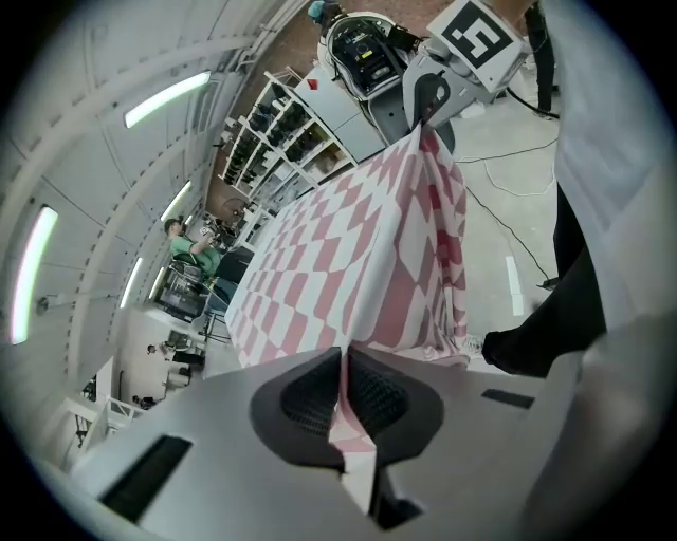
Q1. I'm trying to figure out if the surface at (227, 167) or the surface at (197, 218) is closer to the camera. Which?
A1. The surface at (227, 167).

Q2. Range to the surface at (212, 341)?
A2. Roughly 3.5 m.

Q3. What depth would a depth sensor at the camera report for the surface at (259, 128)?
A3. The surface at (259, 128) sits about 2.0 m away.

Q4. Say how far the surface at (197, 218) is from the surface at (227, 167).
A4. It comes to 3.2 m.

